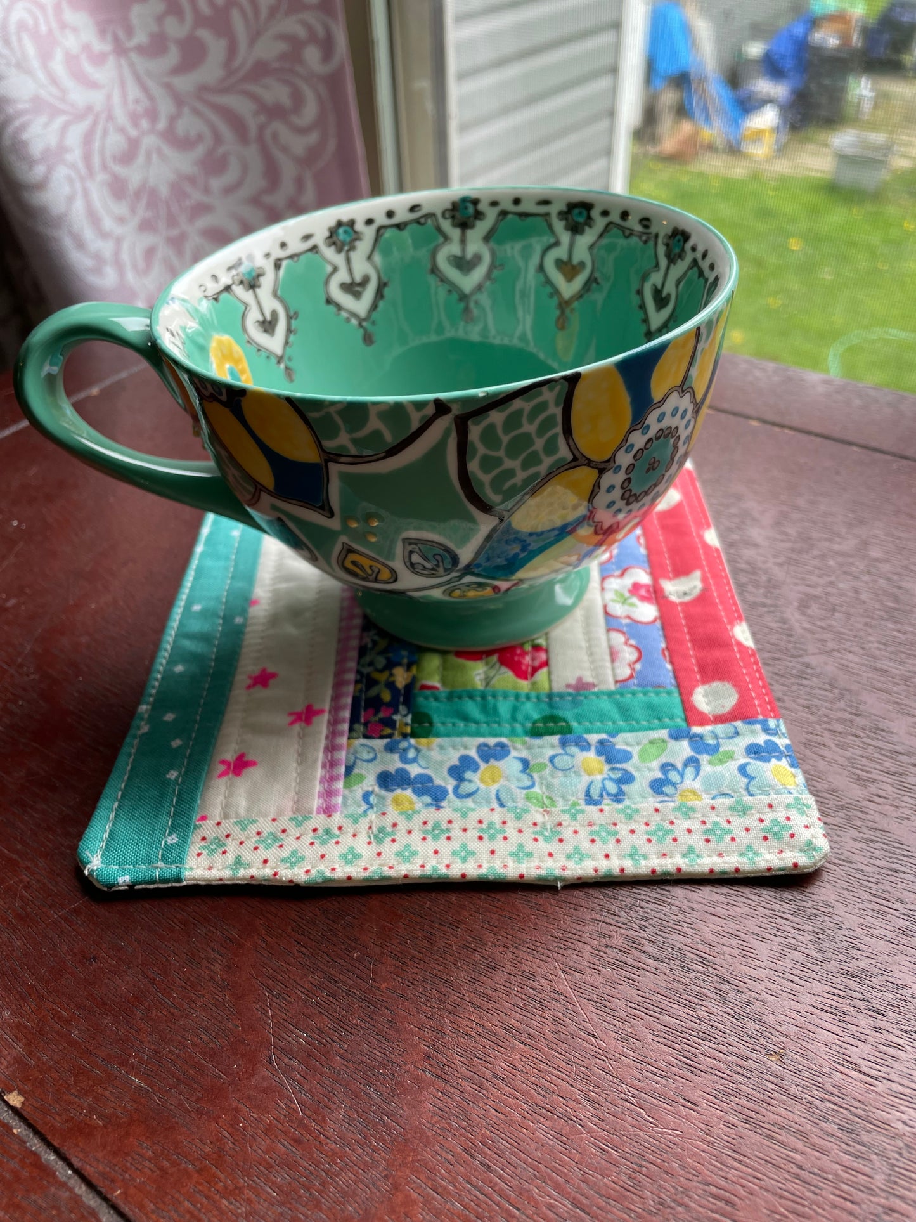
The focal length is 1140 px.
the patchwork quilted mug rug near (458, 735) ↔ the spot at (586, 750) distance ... 0.026 m
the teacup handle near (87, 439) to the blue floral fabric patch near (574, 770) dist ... 0.121 m
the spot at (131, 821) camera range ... 0.218 m
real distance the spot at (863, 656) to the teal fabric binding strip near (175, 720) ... 0.146 m
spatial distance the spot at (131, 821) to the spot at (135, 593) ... 0.077 m
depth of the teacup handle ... 0.235 m
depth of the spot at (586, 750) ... 0.224 m
